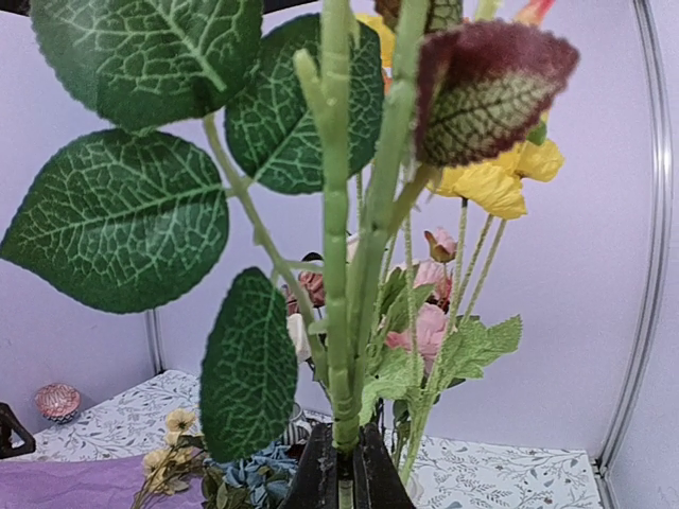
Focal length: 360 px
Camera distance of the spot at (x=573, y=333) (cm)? 56.5 cm
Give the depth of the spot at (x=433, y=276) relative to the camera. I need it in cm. 31.4 cm
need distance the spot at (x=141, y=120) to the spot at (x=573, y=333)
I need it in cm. 71.2 cm
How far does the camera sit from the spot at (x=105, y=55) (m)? 0.052 m
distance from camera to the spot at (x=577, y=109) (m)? 0.520 m
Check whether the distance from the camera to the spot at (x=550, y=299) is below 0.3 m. No
